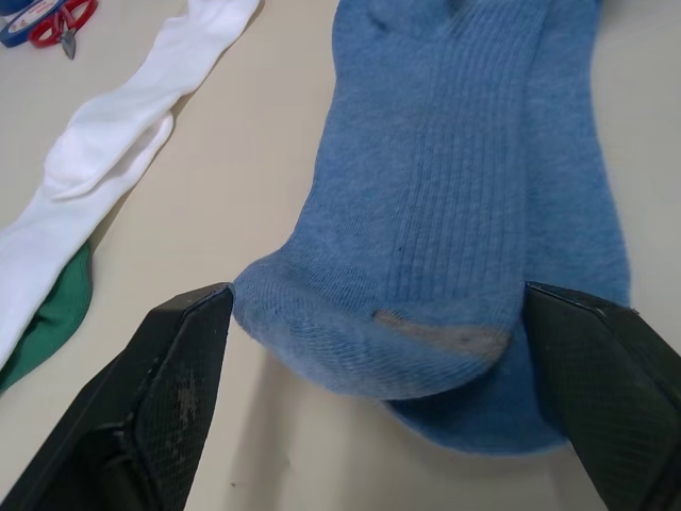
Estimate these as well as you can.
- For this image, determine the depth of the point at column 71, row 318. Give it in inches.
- 7.5 in
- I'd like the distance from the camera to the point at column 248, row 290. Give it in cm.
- 10.9 cm
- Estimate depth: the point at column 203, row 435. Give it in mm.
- 79 mm
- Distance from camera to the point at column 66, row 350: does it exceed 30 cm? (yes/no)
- no
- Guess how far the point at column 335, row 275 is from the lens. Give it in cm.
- 11.7 cm
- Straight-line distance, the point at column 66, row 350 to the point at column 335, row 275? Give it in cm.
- 14.1 cm
